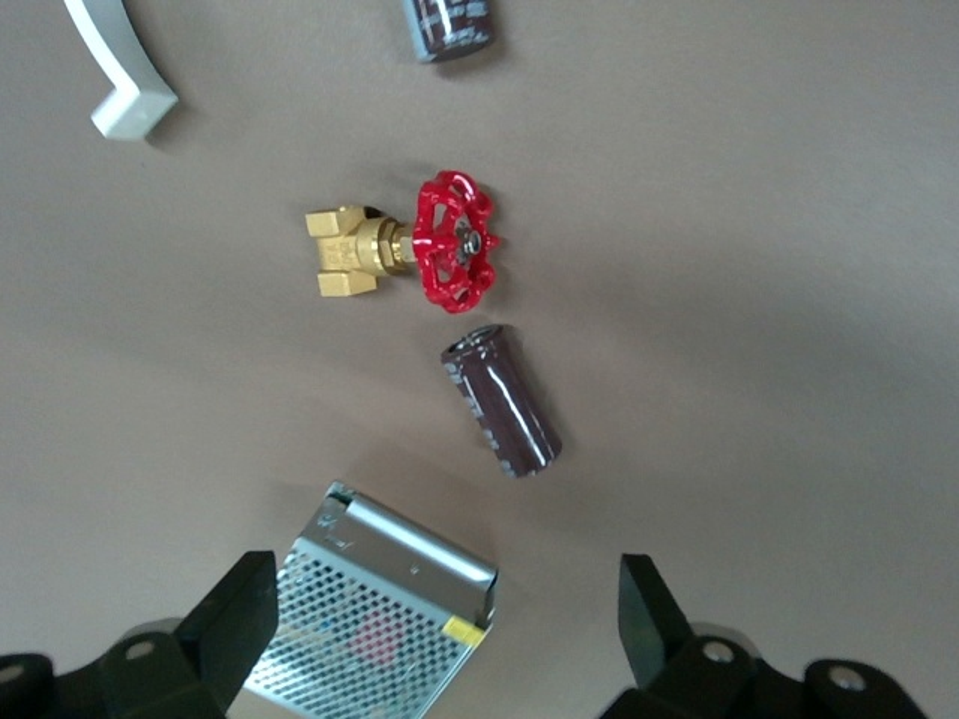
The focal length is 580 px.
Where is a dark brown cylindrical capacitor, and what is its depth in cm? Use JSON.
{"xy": [481, 360], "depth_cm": 24.0}
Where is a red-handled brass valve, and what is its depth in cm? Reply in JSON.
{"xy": [364, 246], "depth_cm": 22.5}
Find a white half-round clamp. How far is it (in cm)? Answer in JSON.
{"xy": [141, 98], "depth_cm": 21.9}
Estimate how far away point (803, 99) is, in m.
0.210
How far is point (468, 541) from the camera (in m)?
0.299
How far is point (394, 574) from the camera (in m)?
0.274
